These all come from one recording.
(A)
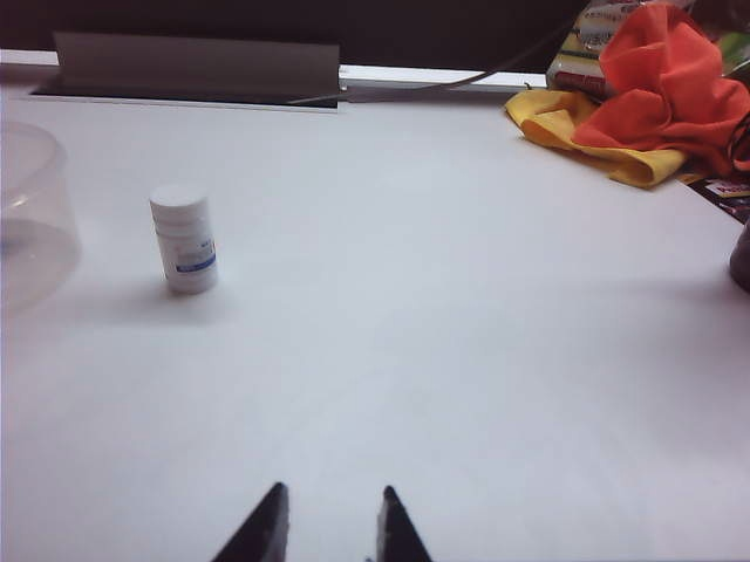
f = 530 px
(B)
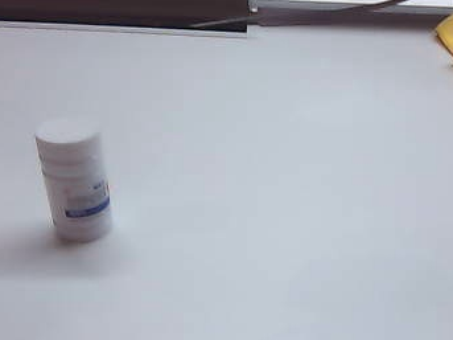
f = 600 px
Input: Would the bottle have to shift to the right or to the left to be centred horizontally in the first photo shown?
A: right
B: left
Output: A
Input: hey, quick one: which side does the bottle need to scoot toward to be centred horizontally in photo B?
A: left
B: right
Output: B
